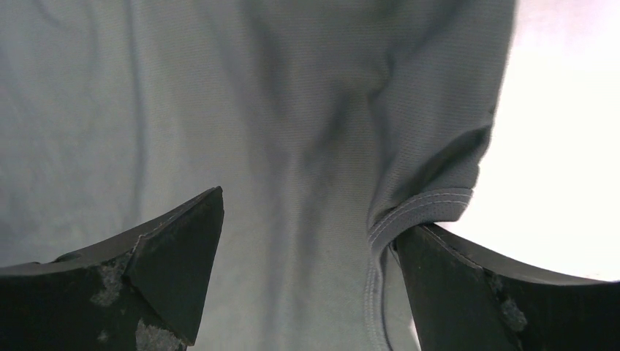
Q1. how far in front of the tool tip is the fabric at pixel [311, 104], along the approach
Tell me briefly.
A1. Approx. 3.8 centimeters.

